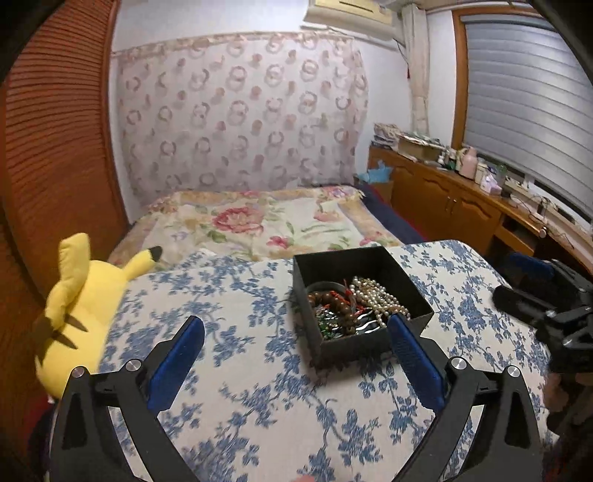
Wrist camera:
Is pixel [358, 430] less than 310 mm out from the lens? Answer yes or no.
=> yes
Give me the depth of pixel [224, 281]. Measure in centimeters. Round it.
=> 32
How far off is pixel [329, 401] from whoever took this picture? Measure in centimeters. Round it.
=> 18
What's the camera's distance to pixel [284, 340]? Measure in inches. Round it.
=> 10
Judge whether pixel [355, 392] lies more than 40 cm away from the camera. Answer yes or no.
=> no
